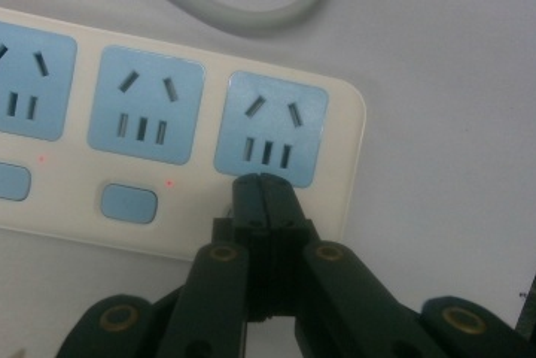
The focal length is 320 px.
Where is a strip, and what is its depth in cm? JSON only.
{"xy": [139, 185], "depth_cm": 10.5}
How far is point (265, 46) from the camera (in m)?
0.135
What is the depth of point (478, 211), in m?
0.144
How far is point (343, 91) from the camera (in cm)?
10.8
